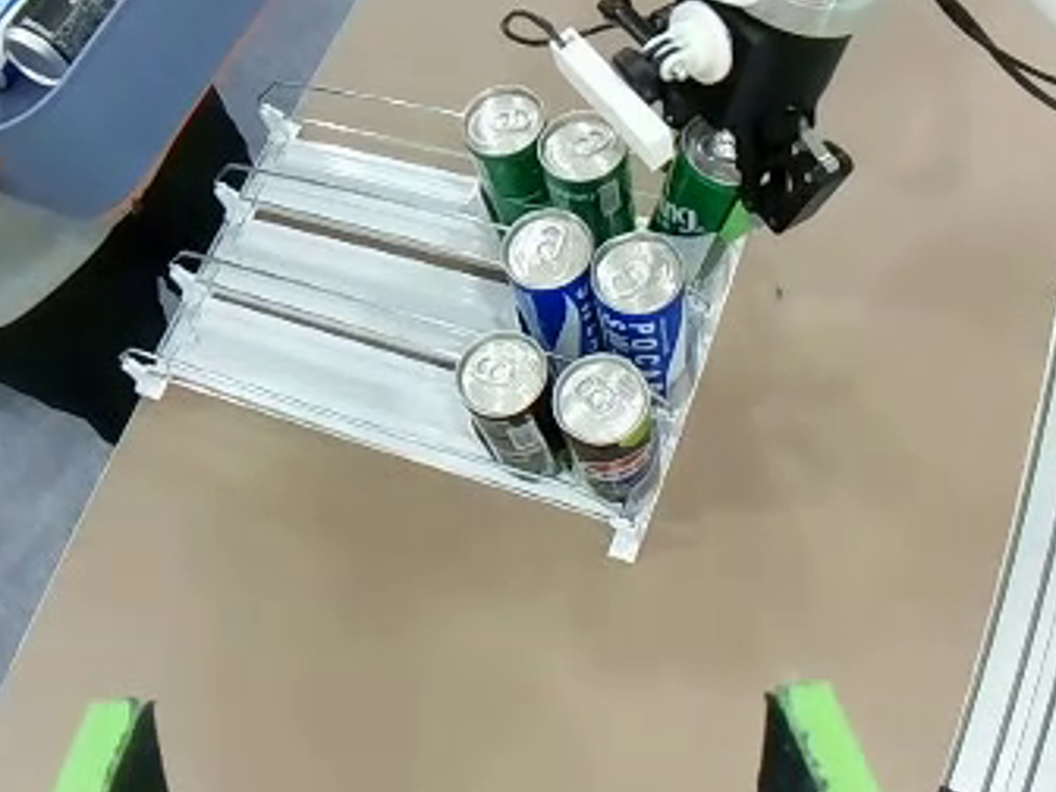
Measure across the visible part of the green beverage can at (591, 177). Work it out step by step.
True size ≈ 4.5 cm
Endpoints: (549, 185), (626, 172)
Apparent size = √((626 − 549)² + (185 − 172)²) = 78 px
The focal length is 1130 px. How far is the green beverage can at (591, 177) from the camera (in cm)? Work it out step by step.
Distance from the camera = focal length × true size / apparent size = 1130 × 4.5 / 78 = 65.2 cm
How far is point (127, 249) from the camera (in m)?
0.909
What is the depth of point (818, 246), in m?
0.743
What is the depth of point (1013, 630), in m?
0.727
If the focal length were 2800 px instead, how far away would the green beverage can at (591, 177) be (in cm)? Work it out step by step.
Distance from the camera = focal length × true size / apparent size = 2800 × 4.5 / 78 = 161.5 cm
